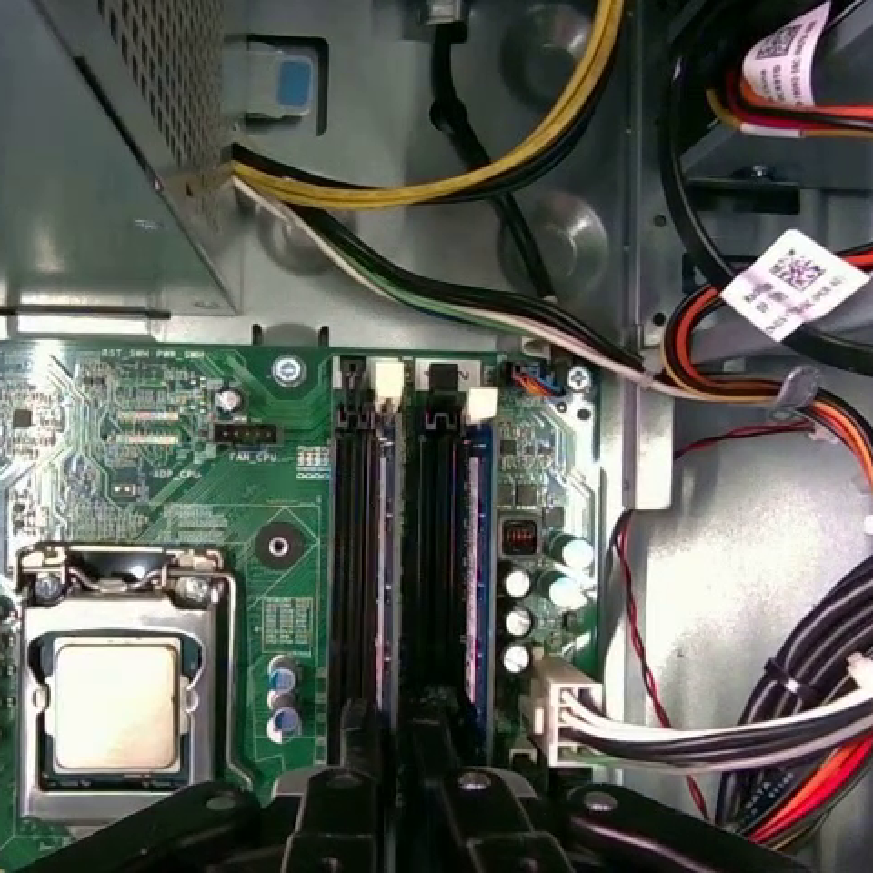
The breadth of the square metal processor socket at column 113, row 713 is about 3 cm.
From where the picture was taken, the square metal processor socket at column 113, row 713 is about 17 cm away.
